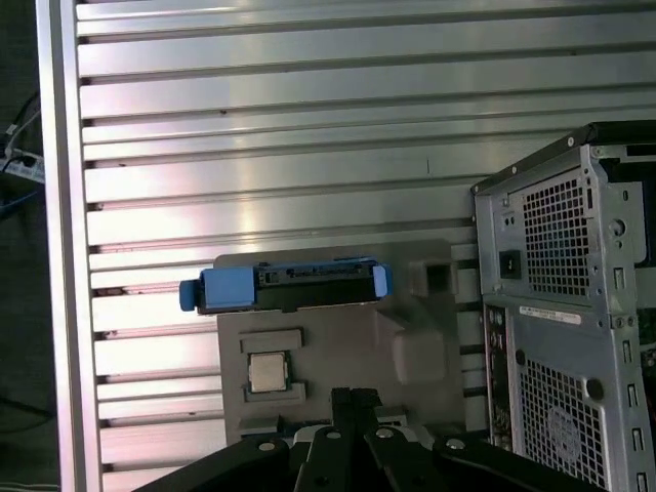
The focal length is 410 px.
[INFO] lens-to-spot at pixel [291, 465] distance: 0.11 m.
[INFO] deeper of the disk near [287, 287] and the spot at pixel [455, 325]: The spot at pixel [455, 325].
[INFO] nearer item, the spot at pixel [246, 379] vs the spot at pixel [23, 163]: The spot at pixel [246, 379].
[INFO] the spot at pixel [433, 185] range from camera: 0.39 m.
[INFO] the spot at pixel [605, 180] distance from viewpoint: 0.21 m.
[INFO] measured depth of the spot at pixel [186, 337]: 0.37 m.
